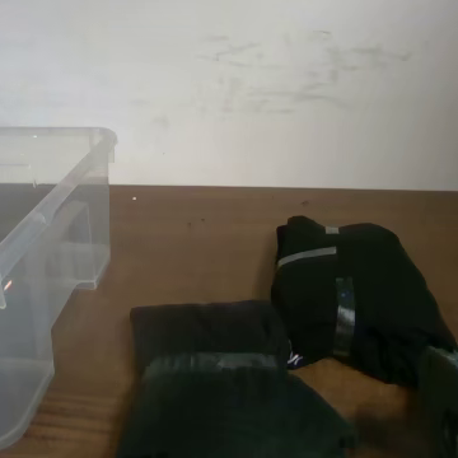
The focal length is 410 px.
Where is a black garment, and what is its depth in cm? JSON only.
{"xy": [364, 277], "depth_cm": 32.9}
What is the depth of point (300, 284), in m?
0.336
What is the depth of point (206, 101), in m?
0.566
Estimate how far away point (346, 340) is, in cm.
30.2
